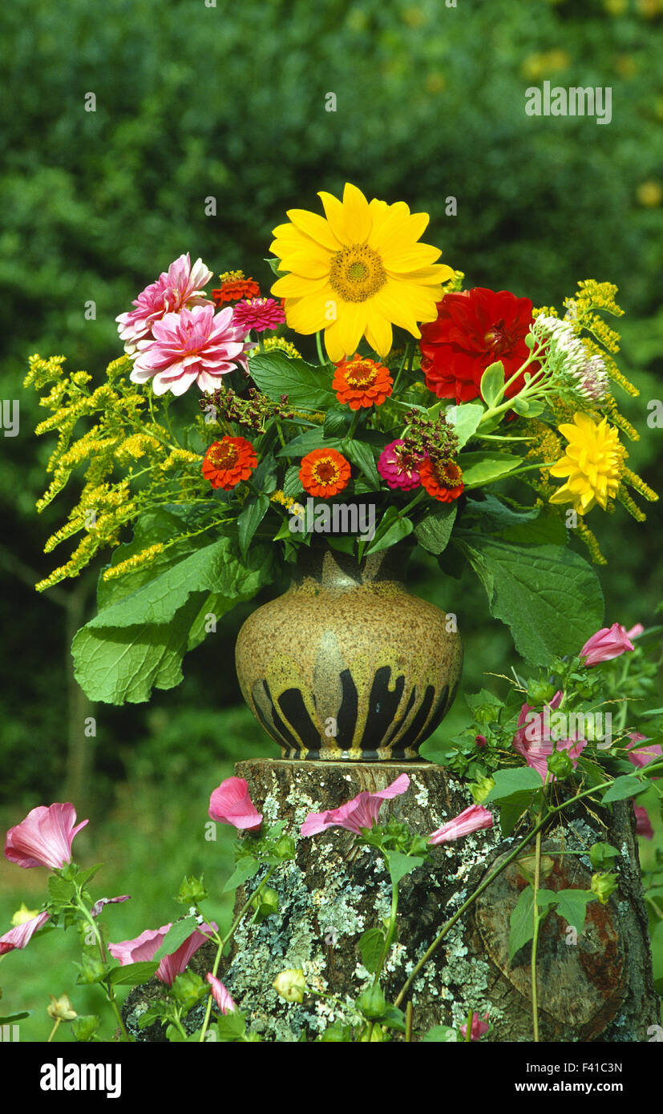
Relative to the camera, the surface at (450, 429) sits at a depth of 112.7 cm.
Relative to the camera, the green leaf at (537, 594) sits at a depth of 122.7 cm.
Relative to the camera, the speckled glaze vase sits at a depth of 114.9 cm.
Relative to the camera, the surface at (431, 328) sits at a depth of 118.7 cm.
